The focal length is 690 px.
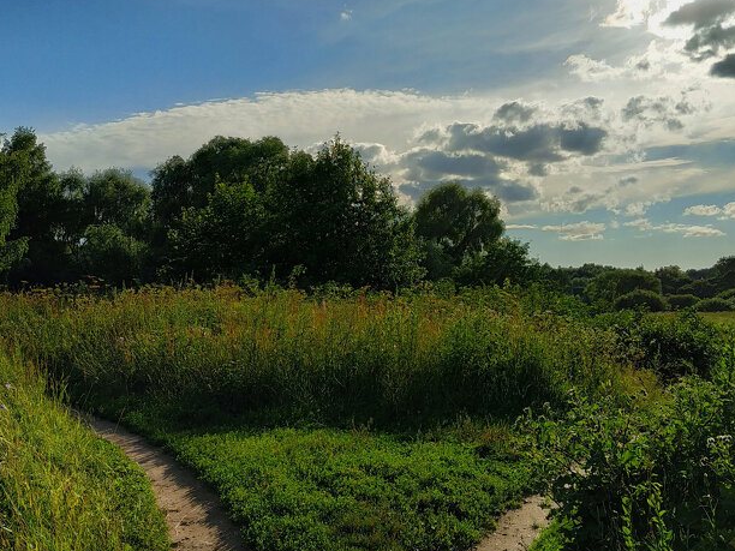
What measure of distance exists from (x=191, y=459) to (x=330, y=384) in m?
2.67

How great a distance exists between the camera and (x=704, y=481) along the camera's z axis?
4265 millimetres

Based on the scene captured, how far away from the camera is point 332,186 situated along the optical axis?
20.5 m

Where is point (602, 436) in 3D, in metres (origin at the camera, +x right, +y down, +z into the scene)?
(1.59, 1.08, 4.66)

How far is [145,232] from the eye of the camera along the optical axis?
1888 inches

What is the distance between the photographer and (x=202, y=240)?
2229 cm

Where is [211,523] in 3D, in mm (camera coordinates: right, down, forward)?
(-1341, 2149, 6069)

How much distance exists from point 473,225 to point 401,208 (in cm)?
2985

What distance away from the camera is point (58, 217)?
47737 millimetres

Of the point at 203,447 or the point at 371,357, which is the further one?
the point at 371,357

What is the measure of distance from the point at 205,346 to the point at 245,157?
119 feet

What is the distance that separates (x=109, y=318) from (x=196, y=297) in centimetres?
171

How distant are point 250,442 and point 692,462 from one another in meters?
4.99

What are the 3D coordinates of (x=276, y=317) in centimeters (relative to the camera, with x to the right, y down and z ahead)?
(-146, 68, 1130)

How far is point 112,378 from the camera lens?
1098 centimetres

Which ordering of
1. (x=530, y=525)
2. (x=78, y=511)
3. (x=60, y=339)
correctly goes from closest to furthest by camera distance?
(x=78, y=511), (x=530, y=525), (x=60, y=339)

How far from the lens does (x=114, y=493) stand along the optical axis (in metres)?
5.92

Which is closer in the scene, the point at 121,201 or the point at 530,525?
the point at 530,525

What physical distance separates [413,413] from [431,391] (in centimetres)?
49

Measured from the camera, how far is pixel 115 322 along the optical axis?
39.7 feet

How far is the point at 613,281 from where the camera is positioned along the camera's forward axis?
70.3 feet

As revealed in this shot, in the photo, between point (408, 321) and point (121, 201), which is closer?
point (408, 321)

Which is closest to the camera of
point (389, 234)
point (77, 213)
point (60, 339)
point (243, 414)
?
point (243, 414)
